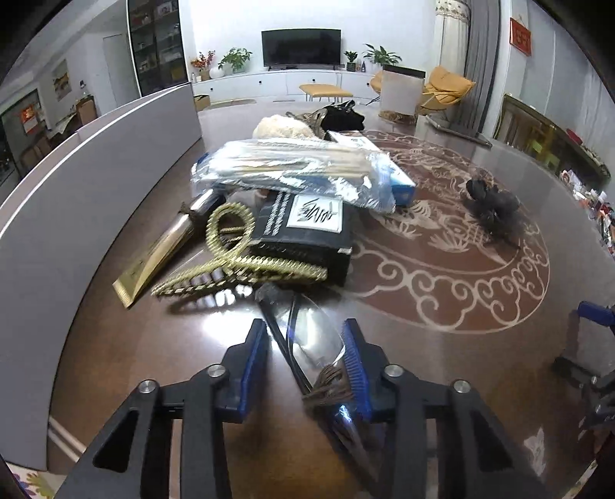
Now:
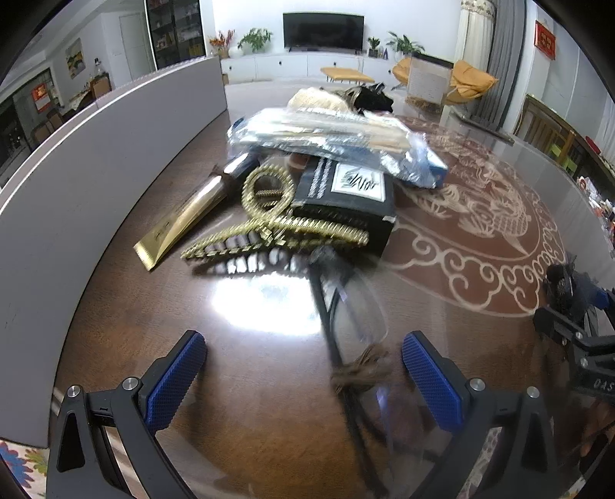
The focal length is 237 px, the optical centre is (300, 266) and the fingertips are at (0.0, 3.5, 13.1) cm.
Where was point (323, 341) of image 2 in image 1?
[289, 370]
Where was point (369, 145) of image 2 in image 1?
[327, 173]
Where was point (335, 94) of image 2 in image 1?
[301, 118]
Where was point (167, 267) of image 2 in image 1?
[143, 305]
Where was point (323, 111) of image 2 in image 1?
[284, 140]
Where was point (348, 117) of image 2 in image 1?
[309, 144]
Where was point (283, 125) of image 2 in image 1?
[242, 161]
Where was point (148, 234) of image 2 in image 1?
[124, 273]
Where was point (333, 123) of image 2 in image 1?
[292, 153]
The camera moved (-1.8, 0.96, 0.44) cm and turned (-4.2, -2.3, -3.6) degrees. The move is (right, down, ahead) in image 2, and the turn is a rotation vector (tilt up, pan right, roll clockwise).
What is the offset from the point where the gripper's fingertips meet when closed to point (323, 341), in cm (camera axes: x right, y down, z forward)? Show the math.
Same point in image 1: (289, 370)
Lens distortion: too large to triangulate
Depth ≈ 11.7 cm
Right of the camera = (x − centre x) × depth / focal length = (323 − 300) × 11.7 / 237 = 1.1 cm
Down from the camera = (y − centre y) × depth / focal length = (341 − 266) × 11.7 / 237 = 3.7 cm
From the fingertips = (right, down, depth) − fingertips = (1.1, 3.7, 11.7) − (0.0, 3.5, 13.1) = (1.1, 0.2, -1.4) cm
Between the fingers? yes
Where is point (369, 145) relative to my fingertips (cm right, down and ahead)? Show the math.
Same point in image 1: (327, 173)
Lens distortion: too large to triangulate
Depth ≈ 13.7 cm
Right of the camera ≈ 4.6 cm
Down from the camera ≈ -8.0 cm
From the fingertips = (right, down, depth) − fingertips = (4.6, -8.0, 13.7) − (0.0, 3.5, 13.1) = (4.6, -11.5, 0.6) cm
Between the fingers? no
